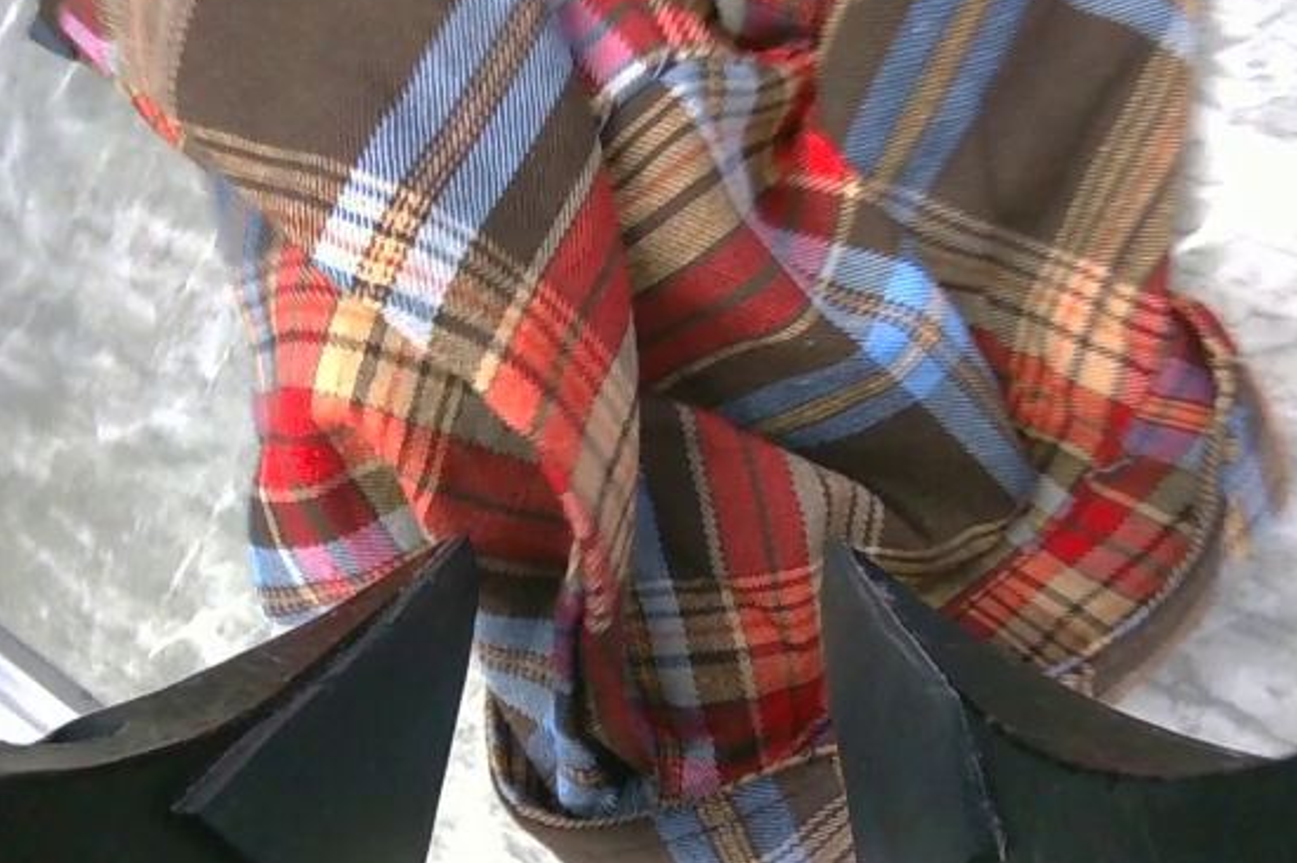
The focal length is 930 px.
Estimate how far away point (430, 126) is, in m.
0.123
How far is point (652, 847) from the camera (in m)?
0.156
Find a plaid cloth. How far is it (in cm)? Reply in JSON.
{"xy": [696, 236], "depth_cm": 15.0}
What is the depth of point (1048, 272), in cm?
19.4
